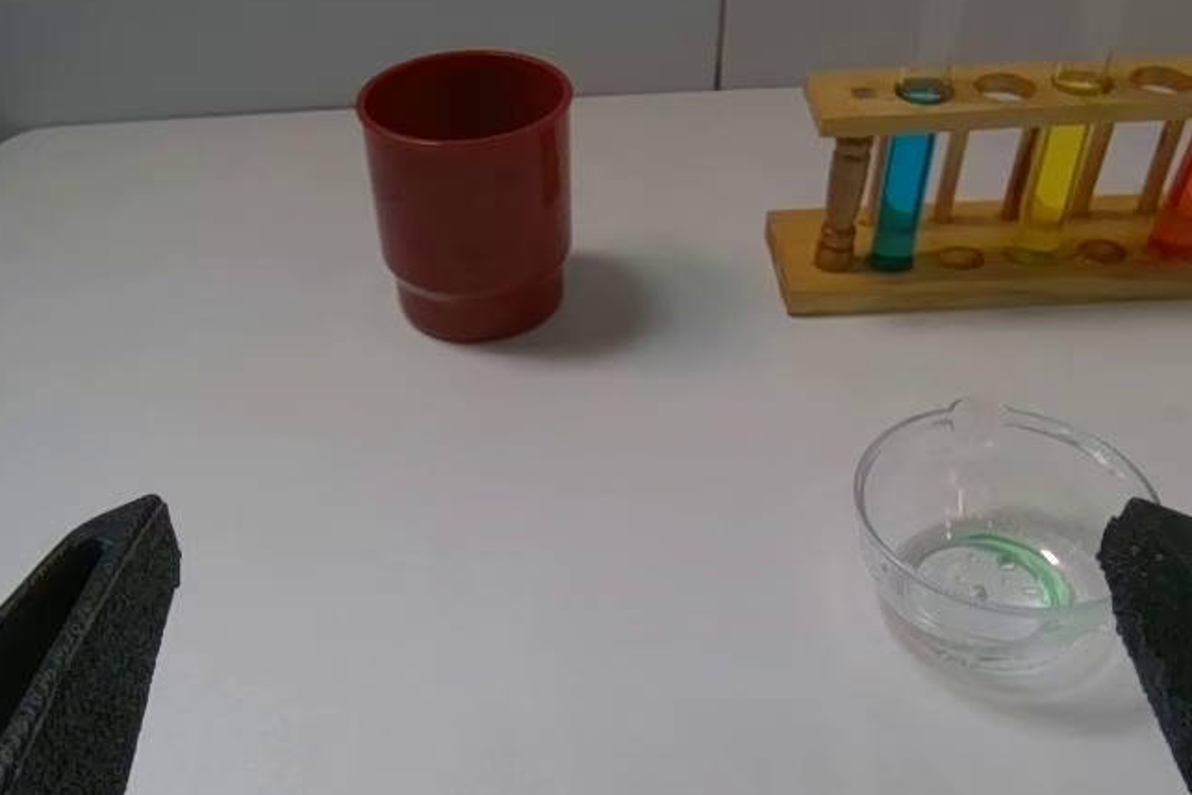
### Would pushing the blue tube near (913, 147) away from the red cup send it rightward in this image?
Yes.

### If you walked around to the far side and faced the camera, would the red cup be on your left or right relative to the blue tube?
Right.

